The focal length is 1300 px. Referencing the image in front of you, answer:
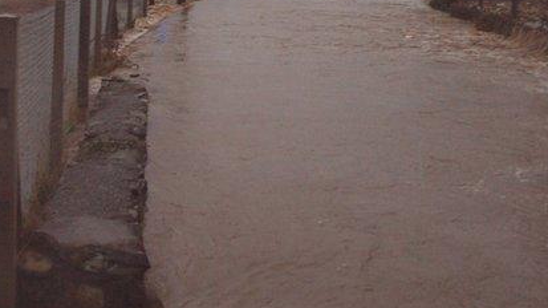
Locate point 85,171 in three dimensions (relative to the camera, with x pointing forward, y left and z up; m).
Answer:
(8.48, 1.24, -0.12)

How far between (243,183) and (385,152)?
217cm

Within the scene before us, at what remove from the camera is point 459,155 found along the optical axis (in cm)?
1231

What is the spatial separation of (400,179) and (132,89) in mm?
3385

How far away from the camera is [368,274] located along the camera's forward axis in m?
8.13

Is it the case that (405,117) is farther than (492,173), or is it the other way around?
(405,117)

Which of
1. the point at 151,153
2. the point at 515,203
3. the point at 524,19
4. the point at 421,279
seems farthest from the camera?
the point at 524,19

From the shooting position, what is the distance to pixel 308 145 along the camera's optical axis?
12686 millimetres

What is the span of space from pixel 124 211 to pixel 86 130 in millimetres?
3151

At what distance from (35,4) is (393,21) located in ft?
29.6

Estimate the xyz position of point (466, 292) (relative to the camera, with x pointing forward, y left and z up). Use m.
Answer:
(7.74, -1.13, -0.82)

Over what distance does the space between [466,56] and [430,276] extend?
14317 millimetres

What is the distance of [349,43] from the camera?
24.3 m

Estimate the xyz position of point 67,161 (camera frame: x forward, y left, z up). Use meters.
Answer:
(9.86, 1.58, -0.06)

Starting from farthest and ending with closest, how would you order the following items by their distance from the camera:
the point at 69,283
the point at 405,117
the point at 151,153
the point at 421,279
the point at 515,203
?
the point at 405,117 → the point at 151,153 → the point at 515,203 → the point at 421,279 → the point at 69,283

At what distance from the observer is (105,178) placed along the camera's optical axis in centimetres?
830

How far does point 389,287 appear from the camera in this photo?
25.7 ft

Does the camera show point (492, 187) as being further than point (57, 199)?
Yes

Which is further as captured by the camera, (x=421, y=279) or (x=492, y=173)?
(x=492, y=173)

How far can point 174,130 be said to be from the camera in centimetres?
1345

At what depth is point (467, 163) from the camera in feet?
39.0

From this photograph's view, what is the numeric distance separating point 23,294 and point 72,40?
6.32m

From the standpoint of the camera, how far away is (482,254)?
8.62m
